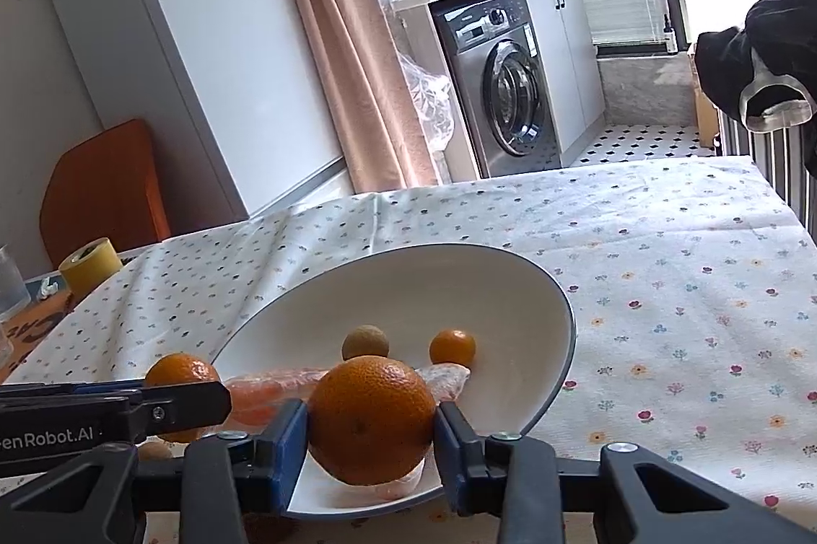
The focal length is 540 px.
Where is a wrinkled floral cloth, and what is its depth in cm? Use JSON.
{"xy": [724, 351], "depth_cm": 23.1}
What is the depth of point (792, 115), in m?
0.765
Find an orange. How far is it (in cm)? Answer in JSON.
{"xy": [372, 410], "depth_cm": 12.1}
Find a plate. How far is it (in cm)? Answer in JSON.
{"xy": [416, 292], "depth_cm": 33.9}
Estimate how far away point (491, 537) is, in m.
0.199
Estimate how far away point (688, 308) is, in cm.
26.6
